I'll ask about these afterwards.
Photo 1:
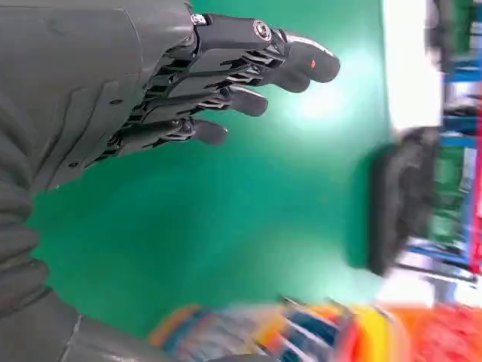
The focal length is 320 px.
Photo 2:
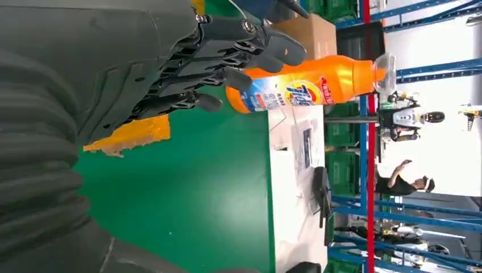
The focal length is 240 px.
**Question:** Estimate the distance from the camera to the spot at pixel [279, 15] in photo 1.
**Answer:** roughly 10.4 inches

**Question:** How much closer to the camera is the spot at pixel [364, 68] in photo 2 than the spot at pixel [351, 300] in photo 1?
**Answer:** 10.2 inches

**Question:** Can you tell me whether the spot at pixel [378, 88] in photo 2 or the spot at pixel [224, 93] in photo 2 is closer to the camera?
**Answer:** the spot at pixel [378, 88] in photo 2

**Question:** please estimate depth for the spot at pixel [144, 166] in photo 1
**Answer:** roughly 7.9 inches

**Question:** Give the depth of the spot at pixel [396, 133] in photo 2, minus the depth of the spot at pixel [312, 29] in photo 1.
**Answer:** 69.5 inches

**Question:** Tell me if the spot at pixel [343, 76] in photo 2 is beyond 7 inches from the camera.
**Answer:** yes

